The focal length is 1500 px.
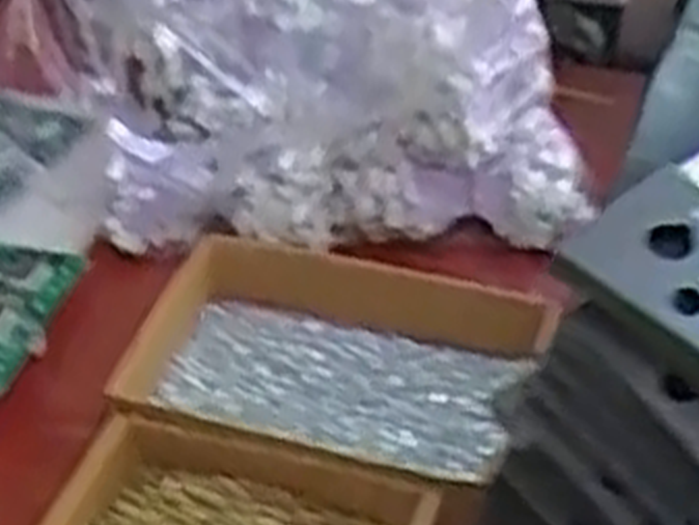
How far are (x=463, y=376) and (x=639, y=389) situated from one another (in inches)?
8.19

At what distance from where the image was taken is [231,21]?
0.953 meters

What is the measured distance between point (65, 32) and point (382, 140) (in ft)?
0.651

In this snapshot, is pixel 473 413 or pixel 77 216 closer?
pixel 473 413

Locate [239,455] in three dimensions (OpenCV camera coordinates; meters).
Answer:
(-0.055, 0.097, 0.752)

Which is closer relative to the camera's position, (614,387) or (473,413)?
(614,387)

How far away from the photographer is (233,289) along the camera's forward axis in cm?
87.8

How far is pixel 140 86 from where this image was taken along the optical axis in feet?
3.261

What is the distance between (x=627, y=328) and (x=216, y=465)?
0.812ft

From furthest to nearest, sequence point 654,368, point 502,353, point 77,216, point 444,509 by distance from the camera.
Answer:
point 77,216, point 502,353, point 444,509, point 654,368

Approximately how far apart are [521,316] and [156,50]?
1.048 ft

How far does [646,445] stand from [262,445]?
0.210m

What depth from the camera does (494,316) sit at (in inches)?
32.10

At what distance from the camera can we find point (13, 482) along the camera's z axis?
785 mm

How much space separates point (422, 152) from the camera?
90.7cm

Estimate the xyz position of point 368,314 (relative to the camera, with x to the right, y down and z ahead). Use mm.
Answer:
(10, 29, 851)

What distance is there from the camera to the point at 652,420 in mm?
606

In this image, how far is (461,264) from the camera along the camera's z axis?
2.839ft

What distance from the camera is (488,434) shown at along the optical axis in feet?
2.556

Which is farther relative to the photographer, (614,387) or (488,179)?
(488,179)

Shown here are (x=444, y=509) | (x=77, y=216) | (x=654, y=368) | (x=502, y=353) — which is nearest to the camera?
(x=654, y=368)

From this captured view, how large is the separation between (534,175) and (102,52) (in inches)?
10.80

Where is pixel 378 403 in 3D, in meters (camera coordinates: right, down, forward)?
(0.016, 0.076, 0.808)
